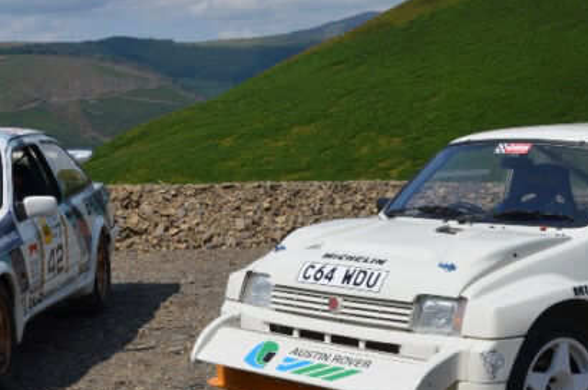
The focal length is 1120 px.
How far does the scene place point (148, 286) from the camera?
13.0m

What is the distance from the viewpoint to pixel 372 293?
582cm

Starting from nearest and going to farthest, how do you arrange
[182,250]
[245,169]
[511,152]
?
[511,152] < [182,250] < [245,169]

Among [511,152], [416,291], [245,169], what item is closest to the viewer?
[416,291]

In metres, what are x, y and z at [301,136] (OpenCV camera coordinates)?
(0.35, -2.56, 49.56)

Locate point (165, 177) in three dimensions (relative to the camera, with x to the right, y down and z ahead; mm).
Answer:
(-5506, -772, 48210)

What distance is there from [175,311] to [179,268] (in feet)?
12.0

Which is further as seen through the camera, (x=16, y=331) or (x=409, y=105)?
(x=409, y=105)

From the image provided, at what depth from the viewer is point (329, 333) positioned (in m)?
5.95

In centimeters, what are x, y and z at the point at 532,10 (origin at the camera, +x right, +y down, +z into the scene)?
(1229, -949, 5781)

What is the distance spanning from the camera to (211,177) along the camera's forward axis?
47.5 meters

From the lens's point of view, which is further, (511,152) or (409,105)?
(409,105)

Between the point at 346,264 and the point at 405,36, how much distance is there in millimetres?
56136

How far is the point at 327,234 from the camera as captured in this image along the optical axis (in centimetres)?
677

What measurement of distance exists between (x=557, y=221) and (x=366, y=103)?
44.9m

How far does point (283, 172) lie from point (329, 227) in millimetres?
38234

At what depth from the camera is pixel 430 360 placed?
547 cm

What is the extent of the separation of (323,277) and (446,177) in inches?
59.5

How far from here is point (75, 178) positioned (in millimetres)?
10736

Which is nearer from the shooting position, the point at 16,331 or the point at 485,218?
the point at 485,218

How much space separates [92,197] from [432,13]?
5422 cm

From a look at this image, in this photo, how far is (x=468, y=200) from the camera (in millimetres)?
6892

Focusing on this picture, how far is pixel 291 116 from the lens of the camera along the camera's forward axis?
2066 inches
